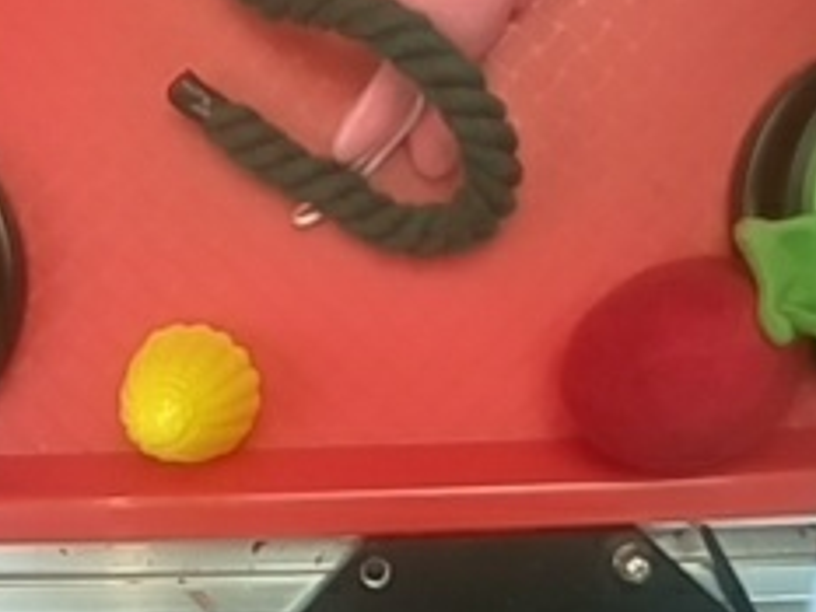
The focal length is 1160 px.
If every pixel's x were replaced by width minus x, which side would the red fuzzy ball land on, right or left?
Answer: left
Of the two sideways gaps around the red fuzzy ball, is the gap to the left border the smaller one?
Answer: no
